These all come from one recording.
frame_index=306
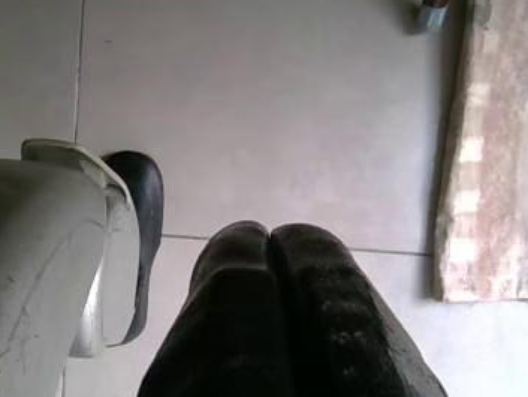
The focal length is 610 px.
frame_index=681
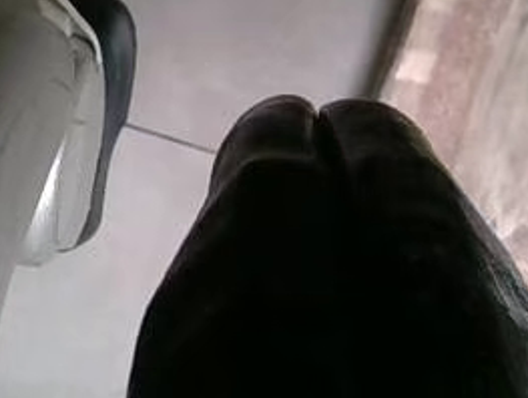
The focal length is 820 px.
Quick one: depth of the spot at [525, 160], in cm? 65.5 cm
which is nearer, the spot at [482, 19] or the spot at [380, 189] The spot at [380, 189]
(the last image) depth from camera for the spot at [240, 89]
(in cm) 62.8 cm
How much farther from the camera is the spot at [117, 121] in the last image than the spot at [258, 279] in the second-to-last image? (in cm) 54.4 cm
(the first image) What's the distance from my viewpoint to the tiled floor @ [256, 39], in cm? 61.7 cm
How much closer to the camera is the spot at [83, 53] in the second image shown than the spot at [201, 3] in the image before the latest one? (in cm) 28.4 cm
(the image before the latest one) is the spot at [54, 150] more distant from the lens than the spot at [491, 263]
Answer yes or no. No
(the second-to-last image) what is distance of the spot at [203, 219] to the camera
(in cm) 62.5 cm
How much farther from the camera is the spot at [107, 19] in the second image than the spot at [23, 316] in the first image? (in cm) 46.3 cm
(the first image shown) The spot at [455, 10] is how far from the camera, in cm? 63.4 cm
